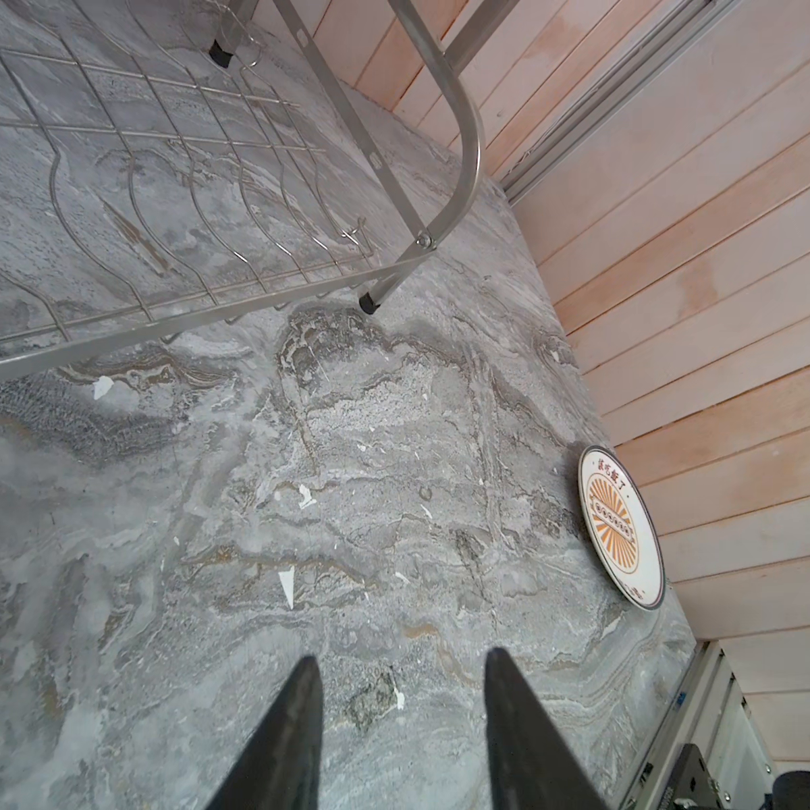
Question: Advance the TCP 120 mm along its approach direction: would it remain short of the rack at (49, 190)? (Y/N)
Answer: Y.

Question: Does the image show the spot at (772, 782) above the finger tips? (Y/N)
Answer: N.

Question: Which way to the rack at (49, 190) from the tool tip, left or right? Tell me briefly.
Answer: The lateral correction needed for the rack at (49, 190) is to the left.

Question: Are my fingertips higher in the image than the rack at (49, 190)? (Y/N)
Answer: N.

